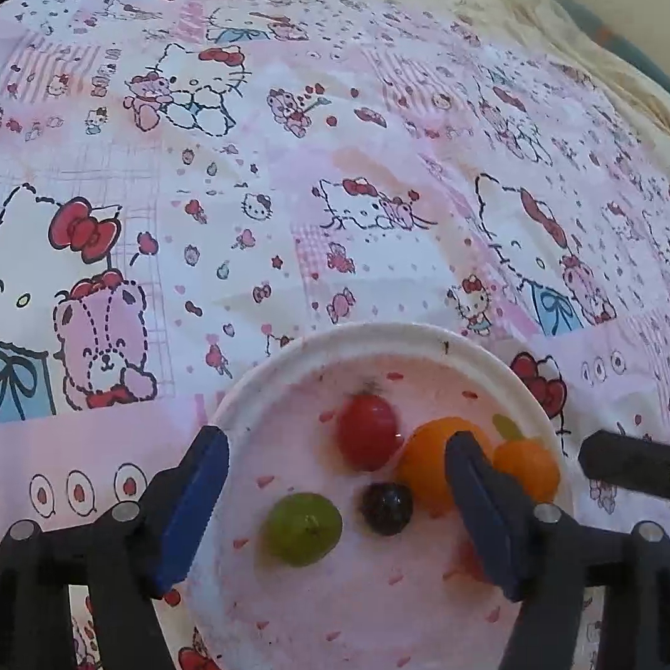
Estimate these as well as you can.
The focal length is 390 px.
<question>Give your best guess for how wide the red cherry tomato is. Measure in centimeters.</question>
<answer>To fit around the red cherry tomato, the fingers should spread 3.1 centimetres.</answer>
<question>Which has the larger depth value, the dark grape seen at 386,507 or the green grape seen at 304,527?</question>
<answer>Of the dark grape seen at 386,507 and the green grape seen at 304,527, the more remote from the camera is the dark grape.</answer>
<question>Where along the depth axis is the red cherry tomato, counting from the camera? Measure in centimeters.</question>
<answer>The red cherry tomato appears at a camera distance of 16.3 centimetres.</answer>
<question>Determine the distance from the dark grape seen at 386,507 to the red cherry tomato seen at 365,431. Measure in centimeters.</question>
<answer>Taking depth into account, the dark grape seen at 386,507 and the red cherry tomato are 3.6 centimetres apart.</answer>
